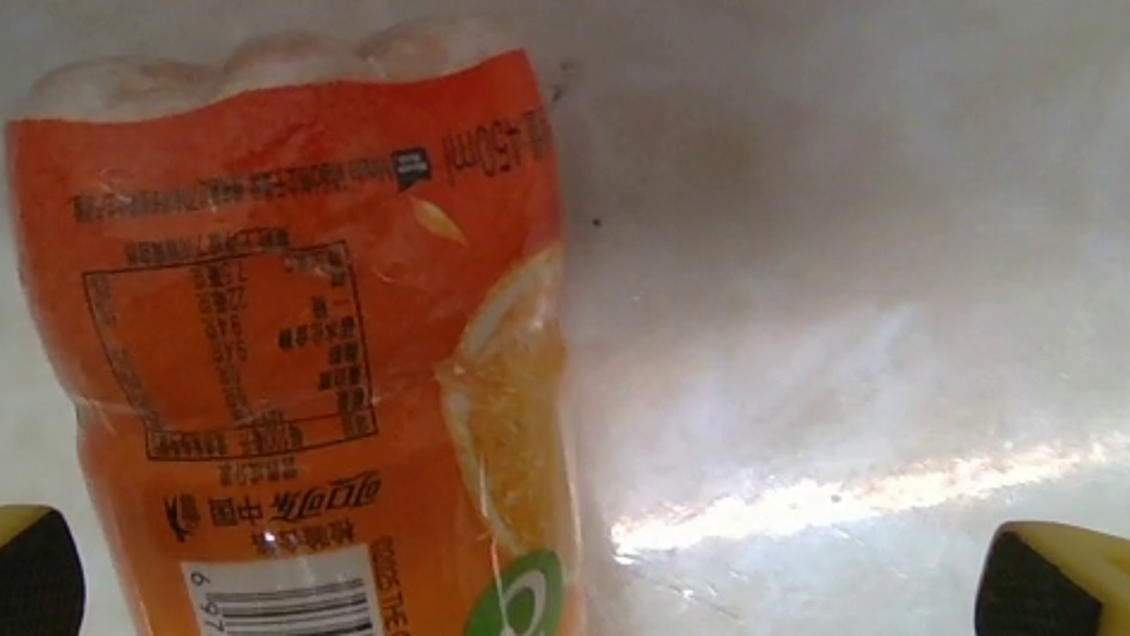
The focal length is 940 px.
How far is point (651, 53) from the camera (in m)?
0.141
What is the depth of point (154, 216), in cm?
8.6
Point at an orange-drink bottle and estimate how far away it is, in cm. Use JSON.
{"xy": [292, 245], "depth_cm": 8.5}
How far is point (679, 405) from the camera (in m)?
0.150
